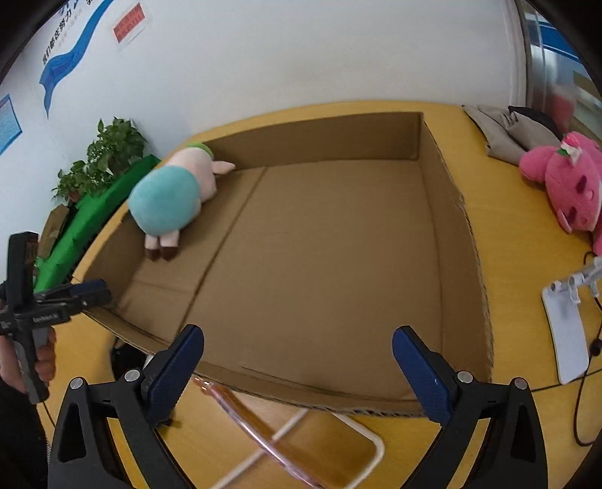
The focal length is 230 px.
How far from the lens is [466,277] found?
123 mm

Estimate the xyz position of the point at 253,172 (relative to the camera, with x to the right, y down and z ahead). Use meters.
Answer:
(-0.077, -0.147, 0.370)

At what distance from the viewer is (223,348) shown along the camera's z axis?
191 mm

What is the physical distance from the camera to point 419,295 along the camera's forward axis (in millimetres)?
175

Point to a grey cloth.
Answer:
[504, 132]

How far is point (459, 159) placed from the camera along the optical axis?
0.935 ft

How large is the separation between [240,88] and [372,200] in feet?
2.480

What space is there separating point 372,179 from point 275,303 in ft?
0.646

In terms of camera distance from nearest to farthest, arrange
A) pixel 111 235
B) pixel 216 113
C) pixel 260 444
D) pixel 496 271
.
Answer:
pixel 260 444 < pixel 496 271 < pixel 111 235 < pixel 216 113

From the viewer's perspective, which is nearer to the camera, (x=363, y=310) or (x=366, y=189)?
(x=363, y=310)

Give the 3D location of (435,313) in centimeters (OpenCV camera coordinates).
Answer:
(11.1, 4.4, 16.2)

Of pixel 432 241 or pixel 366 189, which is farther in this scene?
pixel 366 189

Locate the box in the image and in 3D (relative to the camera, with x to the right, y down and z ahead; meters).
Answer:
(452, 211), at (0.126, -0.039, 0.157)

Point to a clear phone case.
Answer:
(294,448)

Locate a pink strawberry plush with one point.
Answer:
(568, 188)

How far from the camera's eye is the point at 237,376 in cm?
15.4

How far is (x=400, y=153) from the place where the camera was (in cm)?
28.0

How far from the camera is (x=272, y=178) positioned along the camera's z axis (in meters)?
0.338

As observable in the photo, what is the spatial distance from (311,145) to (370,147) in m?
0.085

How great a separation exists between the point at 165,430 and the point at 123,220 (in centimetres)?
29.1

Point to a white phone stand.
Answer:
(566, 327)

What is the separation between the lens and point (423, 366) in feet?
0.236
